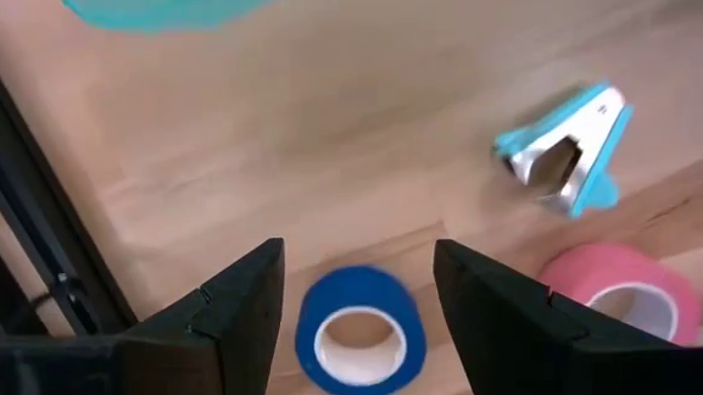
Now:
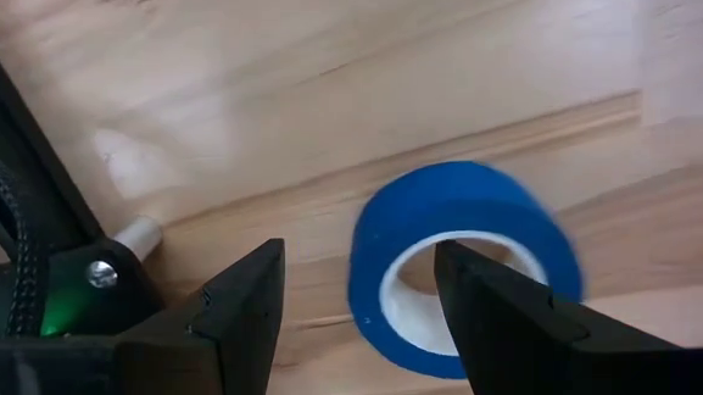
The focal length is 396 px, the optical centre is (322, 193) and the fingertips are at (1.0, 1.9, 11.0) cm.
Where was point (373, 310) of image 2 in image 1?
[311, 357]
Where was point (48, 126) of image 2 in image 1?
[109, 261]
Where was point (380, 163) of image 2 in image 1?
[311, 270]
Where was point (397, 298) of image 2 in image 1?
[328, 350]
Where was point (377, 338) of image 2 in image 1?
[313, 378]
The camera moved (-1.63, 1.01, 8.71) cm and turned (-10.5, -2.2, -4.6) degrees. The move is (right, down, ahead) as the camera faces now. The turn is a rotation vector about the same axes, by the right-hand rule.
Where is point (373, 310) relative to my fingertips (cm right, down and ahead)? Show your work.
Same point in image 1: (311, 357)
Lens distortion: small
Corrected for the turn = (311, 357) rotated by (10.5, 2.2, 4.6) degrees = (317, 276)
Shift in x = 317 - 373 = -56 px
Pixels from centre = 317 - 322 = -5 px
Depth = (focal length * move right - pixels from centre * move ahead) / shift = (396 * (-1.63) - (-5) * 8.71) / (-56) = (-645.48 - (-43.55)) / (-56) = -601.93 / (-56) = 10.7 cm
Right of the camera = (x - centre x) * depth / focal length = (373 - 322) * 10.7 / 396 = 1.4 cm
Down from the camera = (y - centre y) * depth / focal length = (310 - 193) * 10.7 / 396 = 3.2 cm
Offset = (right, down, depth) - fingertips = (1.4, 3.2, 10.7) - (1.0, 1.9, 11.0) = (0.4, 1.3, -0.3) cm
Between the fingers? maybe
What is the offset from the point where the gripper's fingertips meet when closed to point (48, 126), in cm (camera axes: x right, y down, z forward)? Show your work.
Same point in image 1: (109, 261)
Lens distortion: small
Corrected for the turn = (109, 261) rotated by (10.5, 2.2, 4.6) degrees = (129, 171)
Shift in x = 129 - 48 = 81 px
Pixels from centre = 129 - 322 = -193 px
Depth = (focal length * move right - pixels from centre * move ahead) / shift = (396 * (-1.63) - (-193) * 8.71) / 81 = (-645.48 - (-1681.03)) / 81 = 1035.55 / 81 = 12.8 cm
Right of the camera = (x - centre x) * depth / focal length = (48 - 322) * 12.8 / 396 = -8.9 cm
Down from the camera = (y - centre y) * depth / focal length = (126 - 193) * 12.8 / 396 = -2.2 cm
Offset = (right, down, depth) - fingertips = (-8.9, -2.2, 12.8) - (1.0, 1.9, 11.0) = (-9.9, -4.1, 1.8) cm
Between the fingers? no
